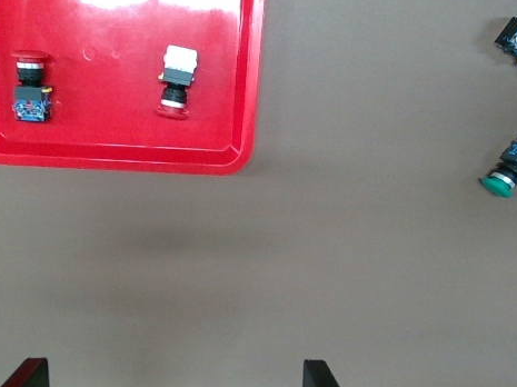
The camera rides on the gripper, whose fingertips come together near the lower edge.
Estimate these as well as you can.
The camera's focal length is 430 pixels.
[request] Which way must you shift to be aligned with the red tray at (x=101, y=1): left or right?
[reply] left
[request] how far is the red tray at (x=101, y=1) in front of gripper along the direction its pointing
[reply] 13.6 inches
